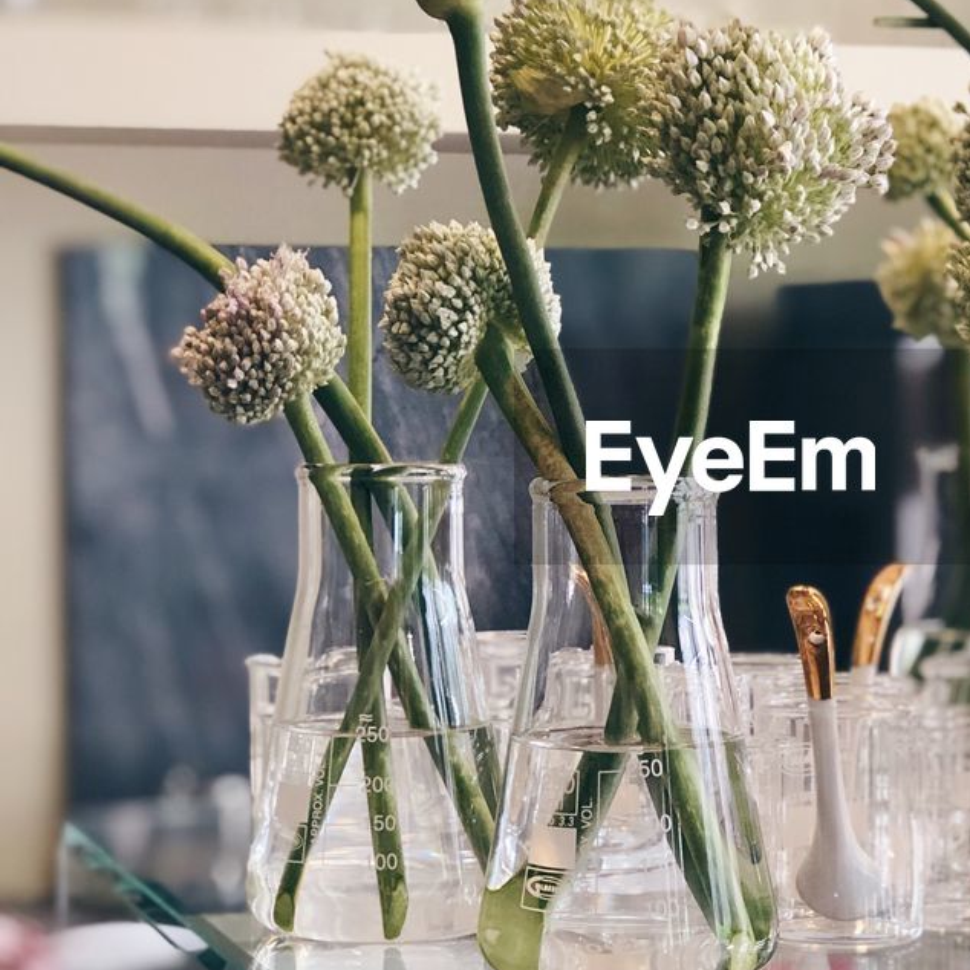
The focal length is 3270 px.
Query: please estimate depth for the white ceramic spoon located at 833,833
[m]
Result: 0.97 meters
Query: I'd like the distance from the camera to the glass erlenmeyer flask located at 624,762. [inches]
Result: 36 inches
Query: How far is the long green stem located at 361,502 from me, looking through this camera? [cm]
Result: 96 centimeters
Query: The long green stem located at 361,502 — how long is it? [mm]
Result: 221 millimeters
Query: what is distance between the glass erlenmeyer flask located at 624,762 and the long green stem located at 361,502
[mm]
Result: 123 millimeters
